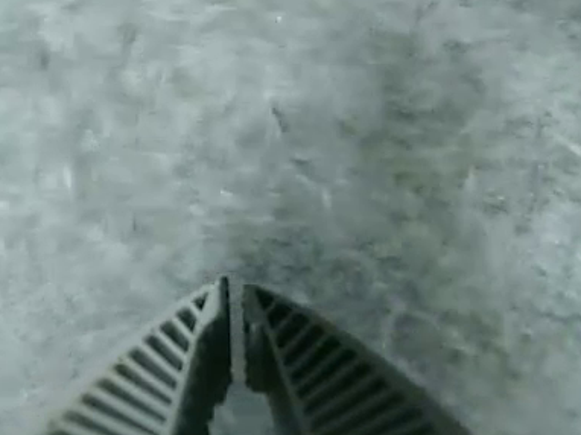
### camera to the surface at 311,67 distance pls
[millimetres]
about 171 mm

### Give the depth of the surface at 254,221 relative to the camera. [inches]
about 6.3 in

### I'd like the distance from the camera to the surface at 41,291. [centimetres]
about 15.4 cm

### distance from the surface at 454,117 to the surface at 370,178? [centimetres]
about 2.7 cm

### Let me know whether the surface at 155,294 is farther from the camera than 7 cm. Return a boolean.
true

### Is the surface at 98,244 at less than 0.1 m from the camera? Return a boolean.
false

